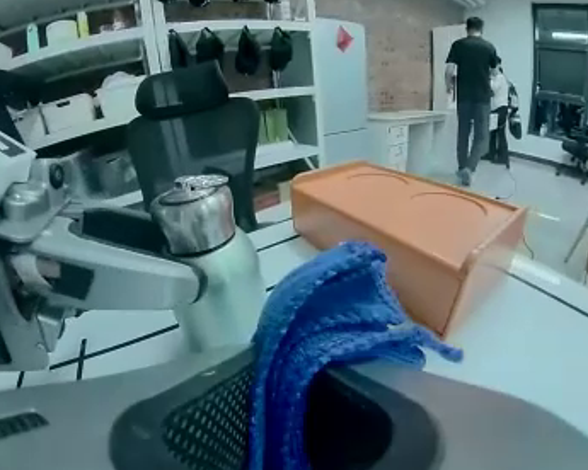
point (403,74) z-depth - 2870 mm
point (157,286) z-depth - 130 mm
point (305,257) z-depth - 318 mm
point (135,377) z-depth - 67 mm
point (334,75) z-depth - 1693 mm
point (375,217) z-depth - 241 mm
